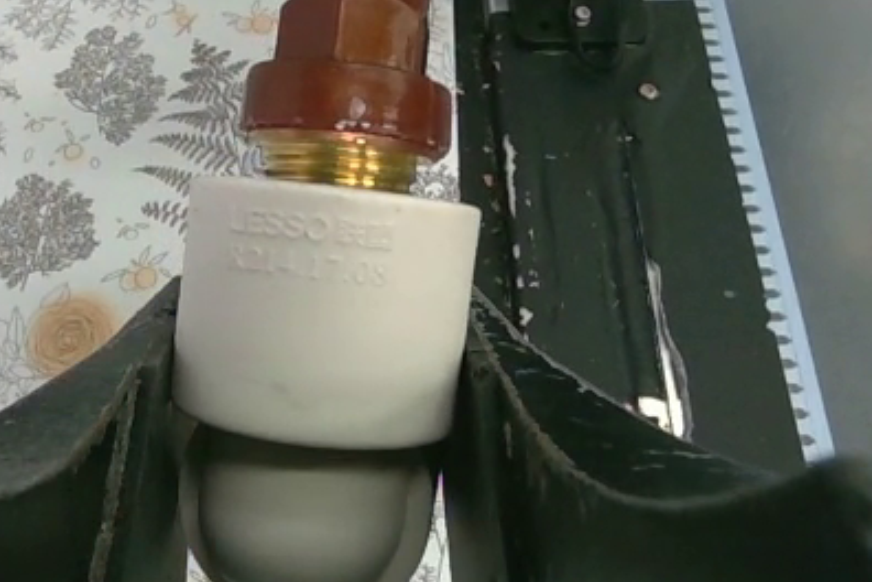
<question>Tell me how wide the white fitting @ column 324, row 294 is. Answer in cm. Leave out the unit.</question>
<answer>3.5</answer>
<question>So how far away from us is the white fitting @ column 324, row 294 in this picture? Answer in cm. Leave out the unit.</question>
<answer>9.5</answer>
